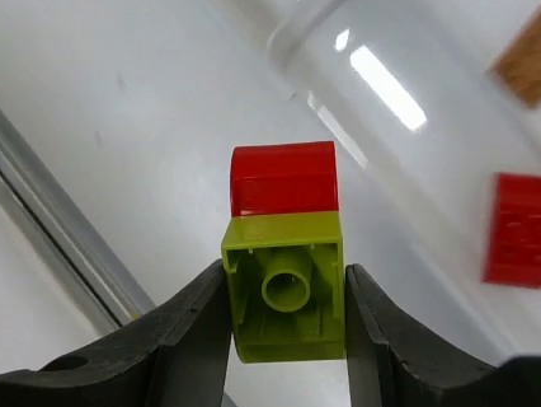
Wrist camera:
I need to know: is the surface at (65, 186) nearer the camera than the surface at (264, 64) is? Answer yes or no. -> No
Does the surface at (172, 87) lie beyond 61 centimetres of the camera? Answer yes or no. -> No
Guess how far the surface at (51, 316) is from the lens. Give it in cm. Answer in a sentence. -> In this image, the depth of the surface at (51, 316) is roughly 34.7 centimetres.
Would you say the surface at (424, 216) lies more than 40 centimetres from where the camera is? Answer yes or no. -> No
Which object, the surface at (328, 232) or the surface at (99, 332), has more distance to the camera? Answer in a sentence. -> Of the surface at (328, 232) and the surface at (99, 332), the one with the larger depth is the surface at (99, 332).
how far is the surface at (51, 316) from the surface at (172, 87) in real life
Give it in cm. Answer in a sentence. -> A straight line from the surface at (172, 87) to the surface at (51, 316) would be 17.6 centimetres long.
